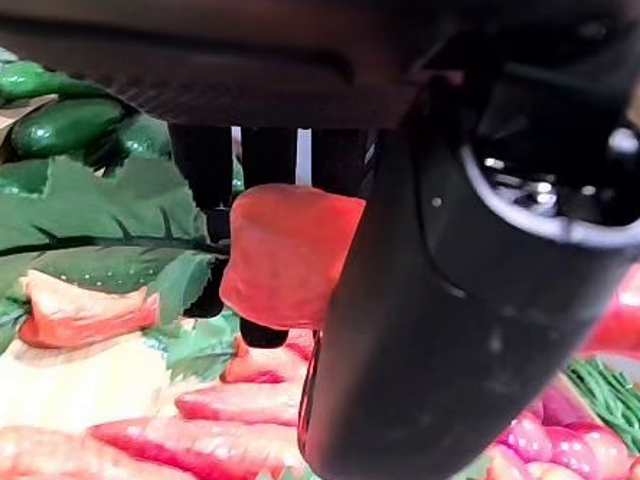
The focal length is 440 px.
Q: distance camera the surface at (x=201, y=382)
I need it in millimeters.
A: roughly 271 millimeters
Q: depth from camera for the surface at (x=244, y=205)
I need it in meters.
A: roughly 0.099 meters
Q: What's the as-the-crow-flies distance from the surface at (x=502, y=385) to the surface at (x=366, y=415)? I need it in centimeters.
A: roughly 2.3 centimeters
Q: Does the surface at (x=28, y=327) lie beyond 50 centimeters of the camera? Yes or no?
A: no
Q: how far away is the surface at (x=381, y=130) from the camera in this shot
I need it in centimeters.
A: roughly 8.6 centimeters
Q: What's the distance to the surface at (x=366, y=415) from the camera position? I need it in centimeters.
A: roughly 7.5 centimeters
